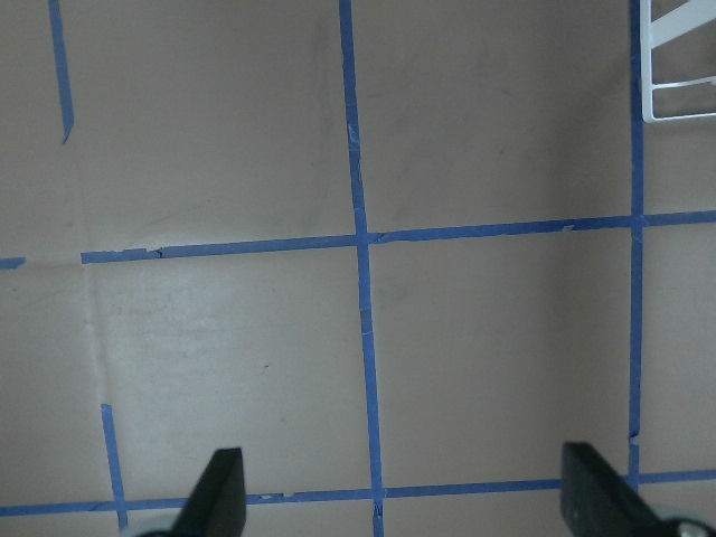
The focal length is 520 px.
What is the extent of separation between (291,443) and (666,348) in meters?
0.351

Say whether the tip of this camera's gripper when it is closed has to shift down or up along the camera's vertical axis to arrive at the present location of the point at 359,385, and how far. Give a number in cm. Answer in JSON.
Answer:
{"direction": "down", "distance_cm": 4.9}

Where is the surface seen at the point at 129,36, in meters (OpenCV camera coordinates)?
(-0.194, -0.195, 0.436)

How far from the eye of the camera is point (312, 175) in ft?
1.474

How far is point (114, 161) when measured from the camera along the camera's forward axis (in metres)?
0.451

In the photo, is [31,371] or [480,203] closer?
[480,203]

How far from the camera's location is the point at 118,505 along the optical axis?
1.631ft

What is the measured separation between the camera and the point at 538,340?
0.466 meters

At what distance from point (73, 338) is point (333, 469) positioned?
10.57 inches

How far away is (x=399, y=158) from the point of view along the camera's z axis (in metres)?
0.446

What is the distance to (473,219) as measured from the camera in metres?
0.452

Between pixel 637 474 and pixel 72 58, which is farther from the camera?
pixel 637 474

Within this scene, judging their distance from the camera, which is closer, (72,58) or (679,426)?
(72,58)

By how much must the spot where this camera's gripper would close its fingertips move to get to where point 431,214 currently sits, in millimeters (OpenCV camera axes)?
(50, -105, 292)

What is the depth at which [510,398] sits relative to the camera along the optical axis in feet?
1.558

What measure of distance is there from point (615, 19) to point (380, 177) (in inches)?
9.10

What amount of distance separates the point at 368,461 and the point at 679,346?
300 mm

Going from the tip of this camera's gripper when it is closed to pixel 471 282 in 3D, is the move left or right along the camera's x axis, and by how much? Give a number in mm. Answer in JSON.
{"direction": "right", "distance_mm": 86}

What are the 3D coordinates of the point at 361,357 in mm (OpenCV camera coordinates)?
(1, 81, 472)

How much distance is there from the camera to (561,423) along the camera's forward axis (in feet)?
1.566

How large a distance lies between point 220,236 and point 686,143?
1.335 ft

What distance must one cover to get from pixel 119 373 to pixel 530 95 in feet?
1.442

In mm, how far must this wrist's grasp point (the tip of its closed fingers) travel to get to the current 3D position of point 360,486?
361

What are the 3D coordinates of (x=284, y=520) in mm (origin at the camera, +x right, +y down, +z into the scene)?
(-72, 241, 497)

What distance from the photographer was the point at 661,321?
46.2cm
